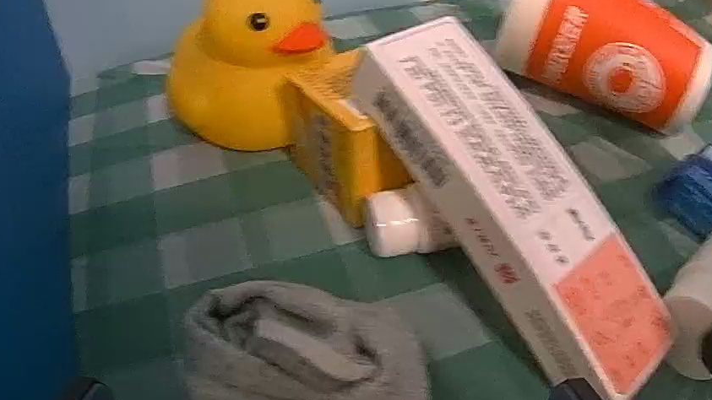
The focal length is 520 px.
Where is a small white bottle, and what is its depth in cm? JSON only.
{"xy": [404, 222], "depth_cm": 18.5}
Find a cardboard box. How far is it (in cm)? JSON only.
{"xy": [489, 165], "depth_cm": 15.1}
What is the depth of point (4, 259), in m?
0.14
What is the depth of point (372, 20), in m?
0.34
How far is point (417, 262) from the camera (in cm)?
20.0
